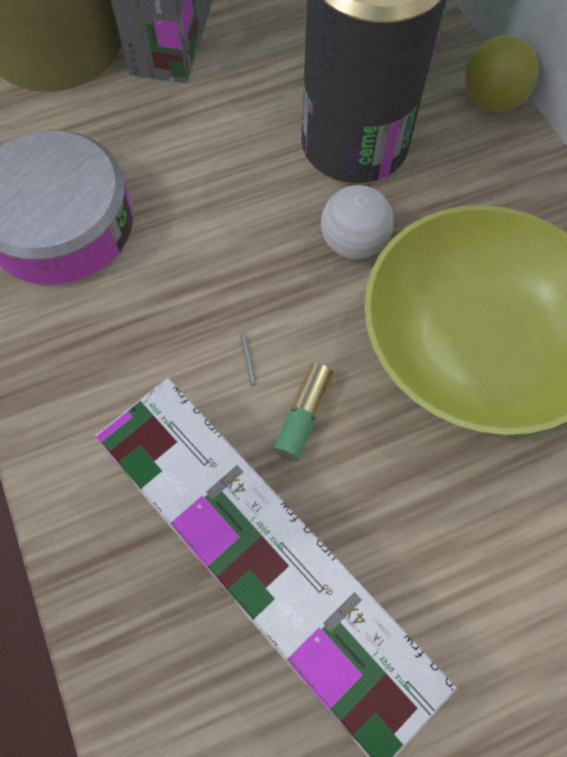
**Check: the can at (60, 208) nearer than 800mm to camera?**
Yes

**Does the ball at (501, 73) lie beyond 1000mm of the camera?**
No

**Please compare point (353, 440) and point (278, 147) and say which is nearer to the camera.**
Point (353, 440), I think.

**The bowl at (475, 318) — depth in millimetres?**
388mm.

**the depth at point (22, 593) in millimetres?**
1014mm, roughly.

**Which has the lower depth value, point (59, 15) or point (334, 744)?**
Point (334, 744).

**Taking depth into account, what's the distance between point (525, 279) and the ball at (501, 73) in millimetres?**
Just about 125mm.

**Less than 170mm between the lens and point (525, 279)?**
No

